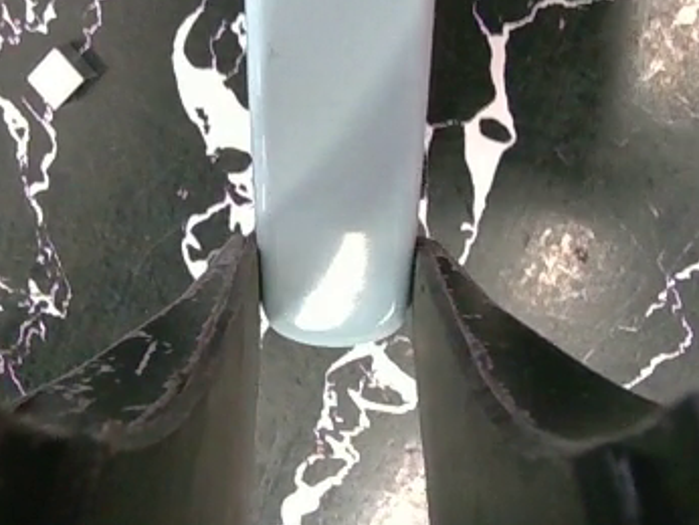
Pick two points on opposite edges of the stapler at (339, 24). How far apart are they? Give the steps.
Actual size: about 2.8 cm
Edges: (245, 24), (433, 24)
Apparent size = 433 - 245 = 188 px
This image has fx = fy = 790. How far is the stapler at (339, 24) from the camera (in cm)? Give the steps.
Depth = focal length * actual size / apparent size = 790 * 2.8 / 188 = 11.8 cm
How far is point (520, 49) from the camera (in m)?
0.161
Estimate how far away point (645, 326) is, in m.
0.175
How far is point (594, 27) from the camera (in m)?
0.156
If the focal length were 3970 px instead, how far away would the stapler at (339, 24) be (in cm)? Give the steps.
Depth = focal length * actual size / apparent size = 3970 * 2.8 / 188 = 59.1 cm
